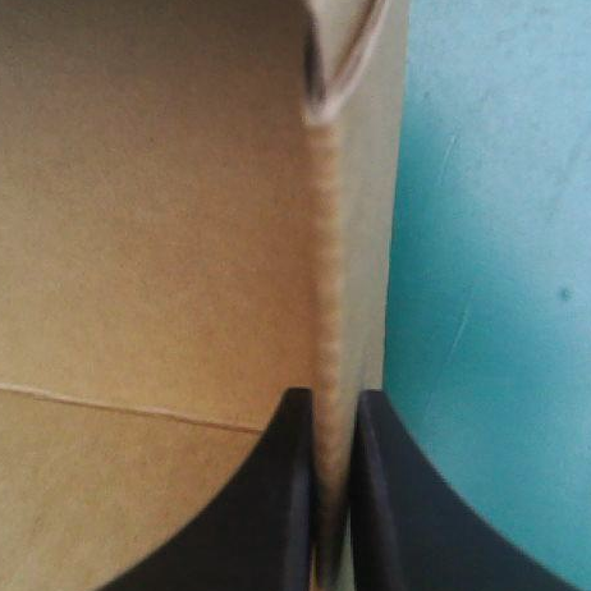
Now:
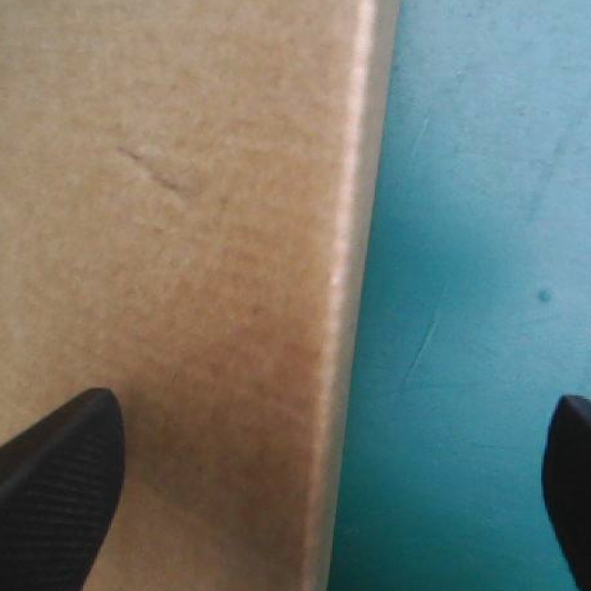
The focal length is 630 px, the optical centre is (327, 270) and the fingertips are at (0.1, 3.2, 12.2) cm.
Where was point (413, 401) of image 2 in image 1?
[448, 388]
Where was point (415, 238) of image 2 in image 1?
[445, 241]
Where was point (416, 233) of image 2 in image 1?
[446, 236]
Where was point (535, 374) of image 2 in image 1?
[561, 367]
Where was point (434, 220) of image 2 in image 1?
[461, 224]
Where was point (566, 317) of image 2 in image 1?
[587, 314]
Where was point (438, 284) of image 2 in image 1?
[467, 283]
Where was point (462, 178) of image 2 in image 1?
[486, 186]
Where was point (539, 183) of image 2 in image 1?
[555, 189]
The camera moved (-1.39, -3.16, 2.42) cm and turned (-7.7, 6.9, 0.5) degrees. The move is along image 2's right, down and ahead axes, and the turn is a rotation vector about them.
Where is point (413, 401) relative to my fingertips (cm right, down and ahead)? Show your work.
In image 1: (448, 388)
Lens distortion: small
Without the rotation = (448, 388) rotated by (7.7, -6.9, -0.5) degrees = (370, 300)
Disparity in y = 300 - 401 = -101 px
Pixels from centre = 300 - 270 = 30 px
Depth = (focal length · move down - pixels from centre · move ahead) / disparity = (630 · (-3.16) - 30 · 2.42) / (-101) = (-1990.8 - 72.6) / (-101) = -2063.4 / (-101) = 20.4 cm
Right of the camera = (x - centre x) · depth / focal length = (413 - 327) · 20.4 / 630 = 2.8 cm
Down from the camera = (y - centre y) · depth / focal length = (401 - 270) · 20.4 / 630 = 4.2 cm
Offset = (right, down, depth) - fingertips = (2.8, 4.2, 20.4) - (0.1, 3.2, 12.2) = (2.7, 1.0, 8.2) cm
Between the fingers? no
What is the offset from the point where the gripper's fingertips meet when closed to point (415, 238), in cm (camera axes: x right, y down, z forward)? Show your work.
In image 1: (445, 241)
Lens distortion: small
Without the rotation = (445, 241) rotated by (7.7, -6.9, -0.5) degrees = (368, 155)
Disparity in y = 155 - 238 = -83 px
Pixels from centre = 155 - 270 = -115 px
Depth = (focal length · move down - pixels from centre · move ahead) / disparity = (630 · (-3.16) - (-115) · 2.42) / (-83) = (-1990.8 - (-278.3)) / (-83) = -1712.5 / (-83) = 20.6 cm
Right of the camera = (x - centre x) · depth / focal length = (415 - 327) · 20.6 / 630 = 2.9 cm
Down from the camera = (y - centre y) · depth / focal length = (238 - 270) · 20.6 / 630 = -1.0 cm
Offset = (right, down, depth) - fingertips = (2.9, -1.0, 20.6) - (0.1, 3.2, 12.2) = (2.8, -4.2, 8.4) cm
Between the fingers? no
